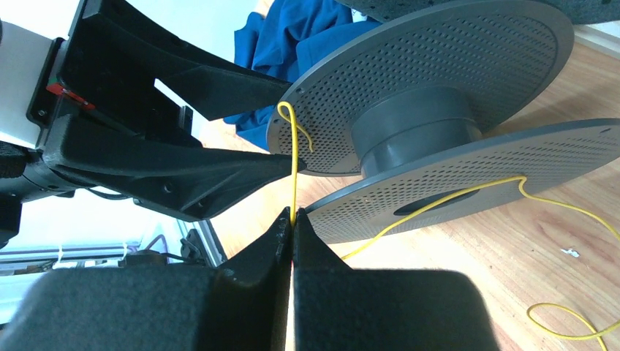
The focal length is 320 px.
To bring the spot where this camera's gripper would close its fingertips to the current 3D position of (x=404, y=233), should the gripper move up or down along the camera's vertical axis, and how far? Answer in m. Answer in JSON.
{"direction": "down", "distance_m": 0.042}

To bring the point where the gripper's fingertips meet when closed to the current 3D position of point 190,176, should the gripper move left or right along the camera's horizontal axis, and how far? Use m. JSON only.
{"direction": "left", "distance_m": 0.062}

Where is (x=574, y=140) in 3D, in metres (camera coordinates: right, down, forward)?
(0.106, -0.013, 0.123)

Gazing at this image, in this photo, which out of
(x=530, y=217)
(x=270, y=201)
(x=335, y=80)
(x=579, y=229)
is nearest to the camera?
(x=335, y=80)

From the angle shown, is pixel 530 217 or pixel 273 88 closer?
pixel 273 88

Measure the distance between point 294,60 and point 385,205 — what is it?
34.2 centimetres

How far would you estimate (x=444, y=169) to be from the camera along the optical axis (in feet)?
0.426

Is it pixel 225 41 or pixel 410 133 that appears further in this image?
pixel 225 41

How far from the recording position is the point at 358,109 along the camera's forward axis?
0.186 m

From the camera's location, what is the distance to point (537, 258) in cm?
24.2

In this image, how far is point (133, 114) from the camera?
17.4cm

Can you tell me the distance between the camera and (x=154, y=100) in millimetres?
191

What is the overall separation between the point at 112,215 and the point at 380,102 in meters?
0.792

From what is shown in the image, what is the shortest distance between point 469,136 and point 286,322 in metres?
0.167

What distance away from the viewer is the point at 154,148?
154 mm

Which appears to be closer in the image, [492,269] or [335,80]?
[335,80]

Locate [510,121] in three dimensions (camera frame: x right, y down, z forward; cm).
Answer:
(17.3, -4.5, 26.5)

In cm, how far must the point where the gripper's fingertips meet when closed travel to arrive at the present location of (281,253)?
5.8

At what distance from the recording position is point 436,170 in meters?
0.129

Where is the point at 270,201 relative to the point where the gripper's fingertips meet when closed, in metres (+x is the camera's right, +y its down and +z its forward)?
(-0.051, 0.023, 0.334)

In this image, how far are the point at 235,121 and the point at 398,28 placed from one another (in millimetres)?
423

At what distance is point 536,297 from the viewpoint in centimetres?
24.0

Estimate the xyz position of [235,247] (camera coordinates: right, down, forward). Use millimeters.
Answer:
(-123, 126, 535)

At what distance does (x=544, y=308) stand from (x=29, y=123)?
13.51 inches

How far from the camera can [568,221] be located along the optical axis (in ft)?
0.761

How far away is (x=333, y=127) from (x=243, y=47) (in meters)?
0.412

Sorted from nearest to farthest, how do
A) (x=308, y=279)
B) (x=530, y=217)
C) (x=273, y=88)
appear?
(x=308, y=279) < (x=273, y=88) < (x=530, y=217)
